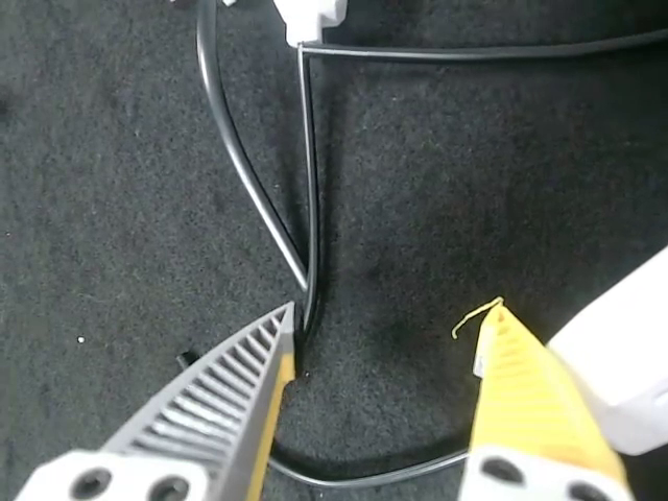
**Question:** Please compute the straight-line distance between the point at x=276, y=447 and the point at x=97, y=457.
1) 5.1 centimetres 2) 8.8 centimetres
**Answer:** 2

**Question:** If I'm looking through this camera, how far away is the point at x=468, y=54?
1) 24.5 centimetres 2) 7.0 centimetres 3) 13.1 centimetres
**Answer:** 3

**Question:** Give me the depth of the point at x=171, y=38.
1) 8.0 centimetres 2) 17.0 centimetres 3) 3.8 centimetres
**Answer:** 2

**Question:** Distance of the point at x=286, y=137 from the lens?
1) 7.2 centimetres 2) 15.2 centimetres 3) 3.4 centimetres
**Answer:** 2

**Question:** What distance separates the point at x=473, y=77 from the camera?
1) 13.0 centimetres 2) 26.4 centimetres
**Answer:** 1

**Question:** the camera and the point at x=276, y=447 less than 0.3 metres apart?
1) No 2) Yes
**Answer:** 2

